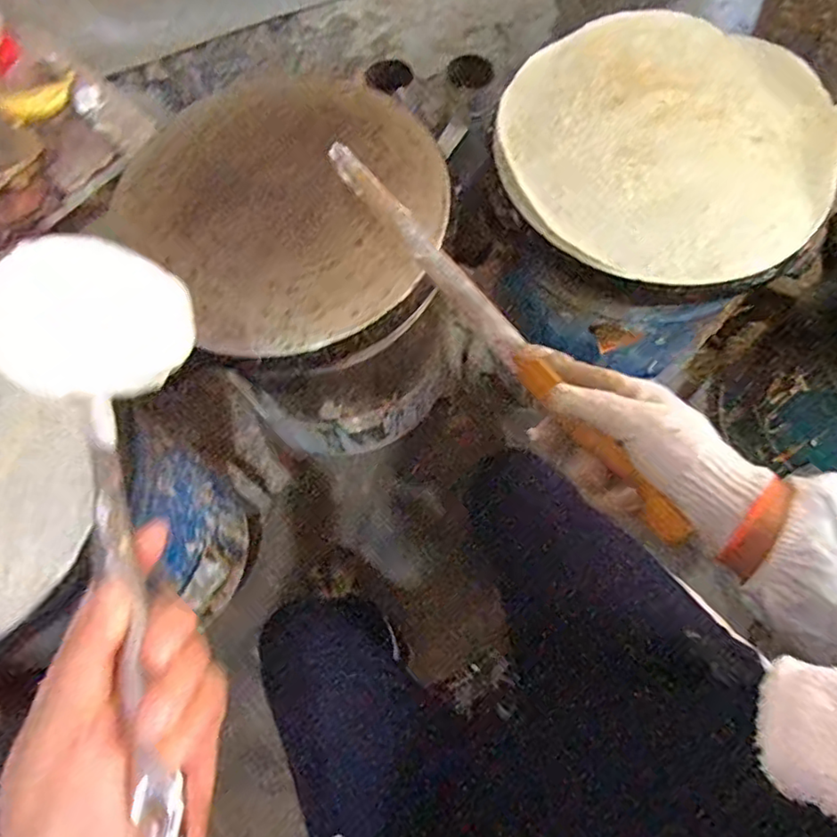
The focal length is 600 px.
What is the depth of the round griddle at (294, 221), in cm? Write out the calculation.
Opposite edges: (105, 216), (449, 216)
Actual size ≈ 39.7 cm
Size in the image = 449 - 105 = 344 px
Depth = focal length · actual size / size in the image = 600 · 39.7 / 344 = 69.2 cm
